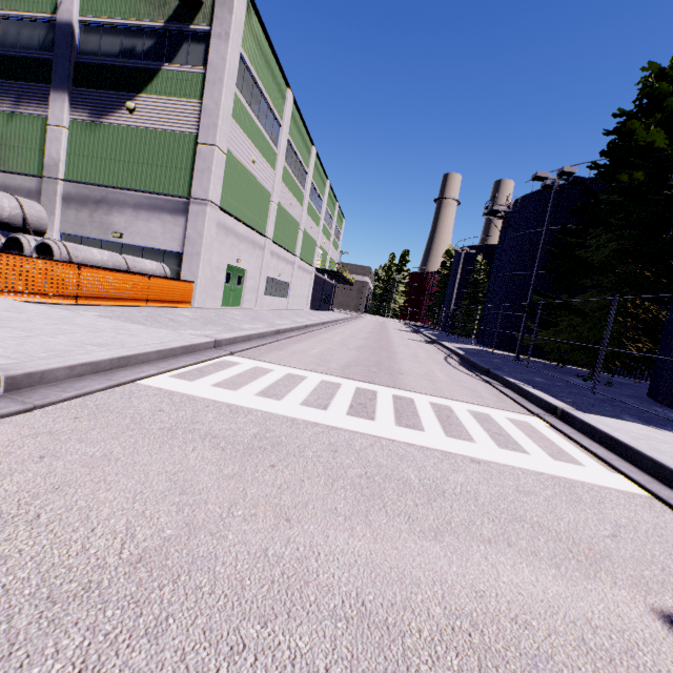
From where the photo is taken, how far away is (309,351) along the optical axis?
9.96m

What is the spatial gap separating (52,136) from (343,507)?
22.8 m

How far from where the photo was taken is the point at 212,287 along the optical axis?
17906 mm

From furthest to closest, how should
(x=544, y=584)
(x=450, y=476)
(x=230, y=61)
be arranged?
1. (x=230, y=61)
2. (x=450, y=476)
3. (x=544, y=584)

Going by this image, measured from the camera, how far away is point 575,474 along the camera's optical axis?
409 centimetres

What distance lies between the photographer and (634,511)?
3.40 m

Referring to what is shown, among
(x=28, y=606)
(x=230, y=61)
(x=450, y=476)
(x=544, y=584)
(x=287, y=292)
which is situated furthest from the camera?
(x=287, y=292)

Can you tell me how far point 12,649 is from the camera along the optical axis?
4.33ft

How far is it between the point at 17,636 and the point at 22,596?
0.21 m

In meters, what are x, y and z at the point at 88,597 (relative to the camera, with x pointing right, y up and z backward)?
(-1.16, -1.22, -1.57)

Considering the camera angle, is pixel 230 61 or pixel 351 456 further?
pixel 230 61

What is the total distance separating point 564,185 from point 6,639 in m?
30.0

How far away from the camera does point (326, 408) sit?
4.96m

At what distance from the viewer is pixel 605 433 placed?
5.33m

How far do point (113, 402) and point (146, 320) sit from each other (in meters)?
7.40

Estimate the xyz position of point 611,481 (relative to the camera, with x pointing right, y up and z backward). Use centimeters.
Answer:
(334, -176, -409)

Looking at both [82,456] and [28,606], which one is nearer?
[28,606]

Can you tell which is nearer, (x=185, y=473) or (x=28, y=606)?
(x=28, y=606)

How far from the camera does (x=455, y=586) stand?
203cm

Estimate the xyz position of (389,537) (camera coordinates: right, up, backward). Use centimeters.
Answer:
(37, -141, -236)

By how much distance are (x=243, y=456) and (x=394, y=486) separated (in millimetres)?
1419

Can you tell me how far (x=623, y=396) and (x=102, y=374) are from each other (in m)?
14.4

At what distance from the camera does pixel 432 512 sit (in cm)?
276
